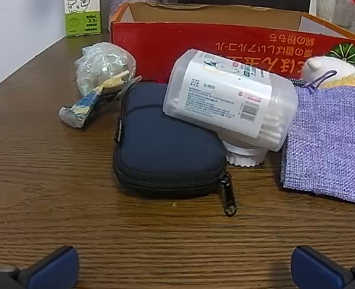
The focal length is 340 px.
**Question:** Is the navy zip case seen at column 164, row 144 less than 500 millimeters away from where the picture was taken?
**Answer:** Yes.

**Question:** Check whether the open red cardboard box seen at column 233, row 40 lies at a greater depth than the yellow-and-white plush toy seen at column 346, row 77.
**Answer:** Yes.

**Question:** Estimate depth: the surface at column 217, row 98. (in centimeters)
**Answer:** 20.8 centimeters.

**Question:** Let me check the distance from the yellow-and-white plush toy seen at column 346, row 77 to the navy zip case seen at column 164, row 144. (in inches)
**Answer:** 7.2 inches.

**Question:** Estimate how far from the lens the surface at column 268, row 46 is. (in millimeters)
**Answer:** 372 millimeters.

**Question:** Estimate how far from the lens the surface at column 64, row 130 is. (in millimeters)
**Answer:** 284 millimeters.

